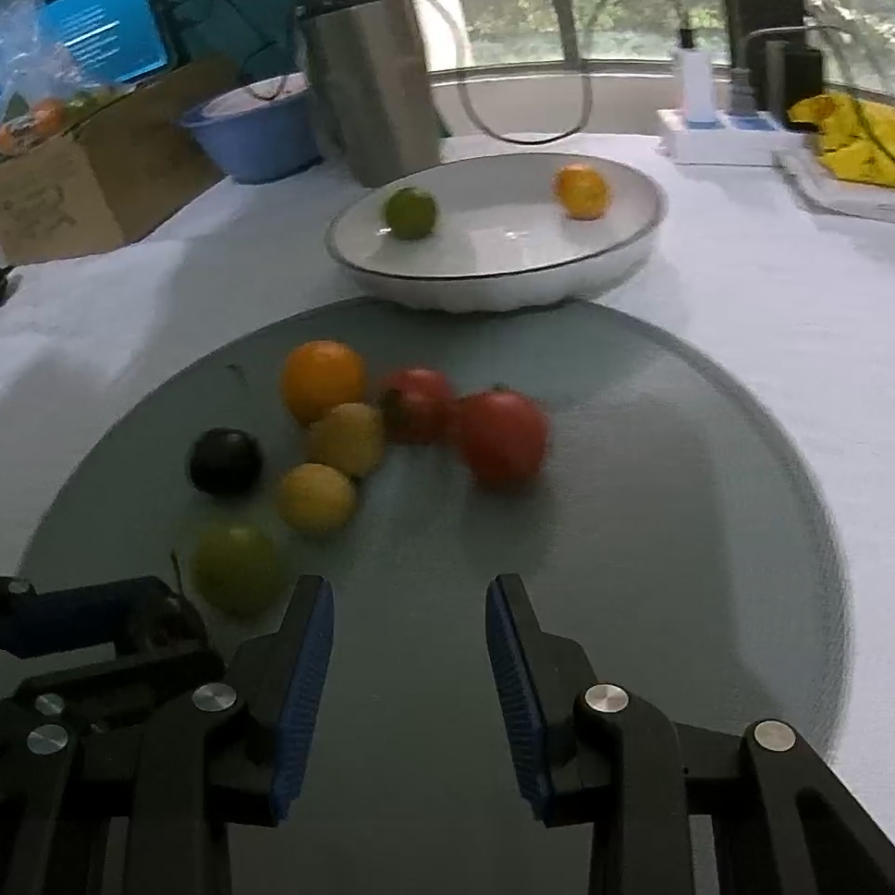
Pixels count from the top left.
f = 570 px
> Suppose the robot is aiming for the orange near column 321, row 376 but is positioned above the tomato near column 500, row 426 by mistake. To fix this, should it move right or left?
left
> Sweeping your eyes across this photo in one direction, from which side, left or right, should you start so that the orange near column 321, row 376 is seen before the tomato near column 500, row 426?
left
